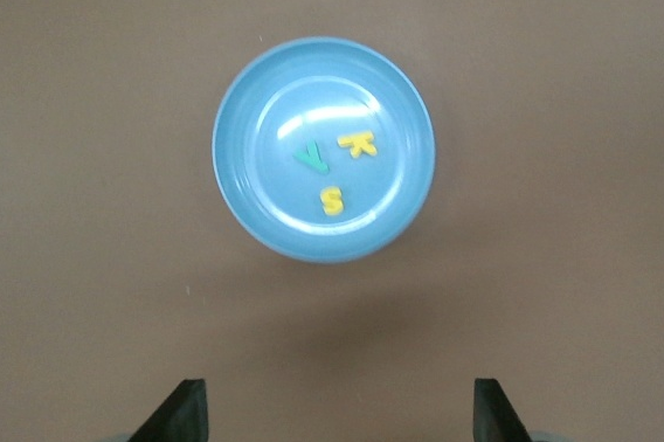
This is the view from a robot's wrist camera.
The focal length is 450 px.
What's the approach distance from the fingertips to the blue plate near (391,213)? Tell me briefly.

Looks like 26.7 cm.

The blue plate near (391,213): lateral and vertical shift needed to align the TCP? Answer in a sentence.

Correction is 2.9 cm to the right and 4.3 cm up.

